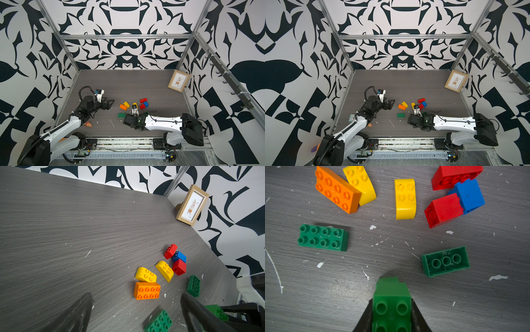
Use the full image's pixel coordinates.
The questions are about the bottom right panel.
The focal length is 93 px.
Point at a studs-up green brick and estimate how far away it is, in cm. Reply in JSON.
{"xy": [323, 237], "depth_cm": 13.9}
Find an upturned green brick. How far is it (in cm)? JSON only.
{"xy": [445, 261], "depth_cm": 14.2}
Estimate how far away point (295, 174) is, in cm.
16.2
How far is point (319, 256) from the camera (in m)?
0.156
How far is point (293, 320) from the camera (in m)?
0.149
